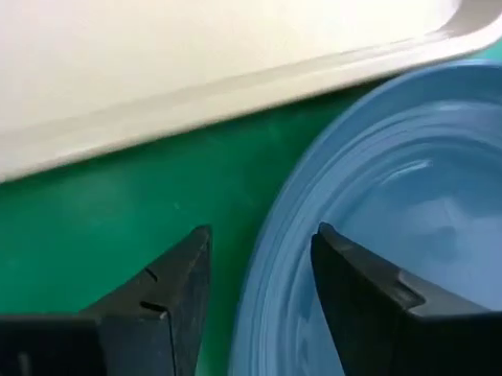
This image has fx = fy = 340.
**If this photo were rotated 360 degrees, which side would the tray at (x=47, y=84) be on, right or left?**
Left

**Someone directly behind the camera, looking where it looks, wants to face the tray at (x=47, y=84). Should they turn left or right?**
Left

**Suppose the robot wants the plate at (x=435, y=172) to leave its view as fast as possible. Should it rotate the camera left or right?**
Left

